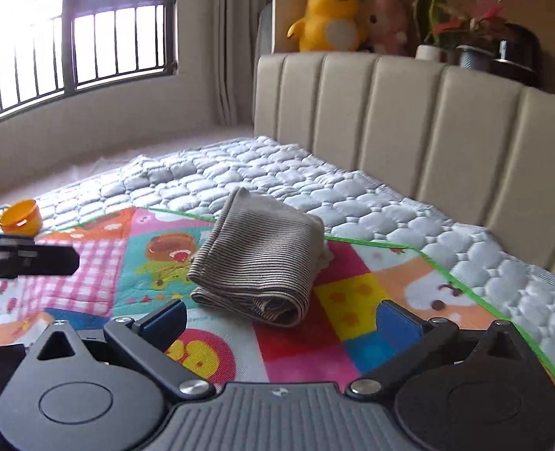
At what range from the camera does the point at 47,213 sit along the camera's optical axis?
22.87 inches

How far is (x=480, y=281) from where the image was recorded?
384mm

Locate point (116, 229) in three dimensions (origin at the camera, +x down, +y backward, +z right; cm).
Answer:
(0.7, -50.0, -30.9)

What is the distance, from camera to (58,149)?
125.6 centimetres

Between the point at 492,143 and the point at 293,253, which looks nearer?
the point at 293,253

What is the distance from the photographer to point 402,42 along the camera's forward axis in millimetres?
932

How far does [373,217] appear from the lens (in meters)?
0.558

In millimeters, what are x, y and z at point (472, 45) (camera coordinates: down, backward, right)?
(-463, -507, 492)

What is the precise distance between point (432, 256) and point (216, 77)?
163.4cm

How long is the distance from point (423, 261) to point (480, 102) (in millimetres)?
344

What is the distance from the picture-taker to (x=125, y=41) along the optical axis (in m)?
1.270

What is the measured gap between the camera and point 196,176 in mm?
740

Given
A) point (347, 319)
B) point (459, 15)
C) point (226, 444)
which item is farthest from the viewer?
point (459, 15)

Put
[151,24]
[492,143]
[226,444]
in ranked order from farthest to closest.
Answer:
[151,24], [492,143], [226,444]

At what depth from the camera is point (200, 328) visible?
1.077ft

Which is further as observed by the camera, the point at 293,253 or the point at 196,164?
the point at 196,164

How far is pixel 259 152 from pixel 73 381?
34.72 inches

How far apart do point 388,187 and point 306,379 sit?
1.753 feet

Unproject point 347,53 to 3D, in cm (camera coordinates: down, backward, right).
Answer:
(-47.8, -69.0, 19.1)

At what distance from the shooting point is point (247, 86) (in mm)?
1705

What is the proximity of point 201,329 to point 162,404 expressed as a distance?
301 mm

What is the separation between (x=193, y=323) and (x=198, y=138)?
132.3cm

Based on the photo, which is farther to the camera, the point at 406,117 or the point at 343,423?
the point at 406,117
